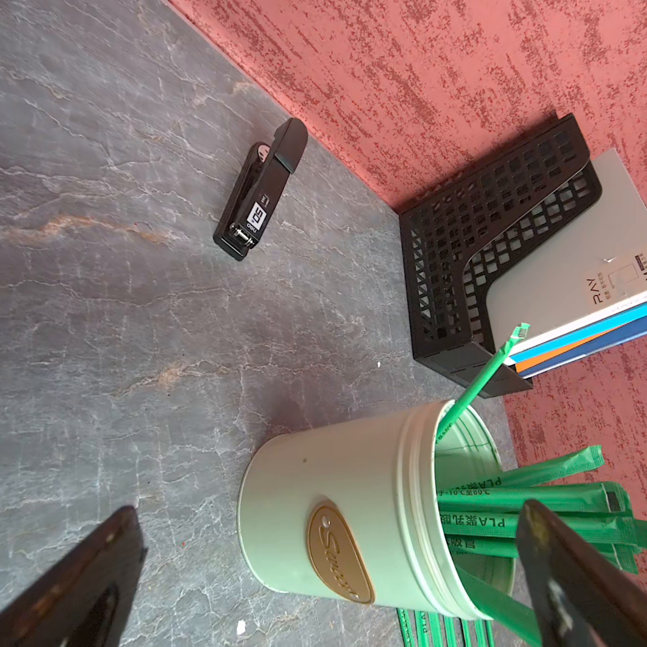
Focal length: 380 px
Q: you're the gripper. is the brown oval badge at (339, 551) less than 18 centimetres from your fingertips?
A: yep
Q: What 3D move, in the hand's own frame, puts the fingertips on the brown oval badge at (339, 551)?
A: 0.6 centimetres to the right / 12.1 centimetres down / 6.9 centimetres forward
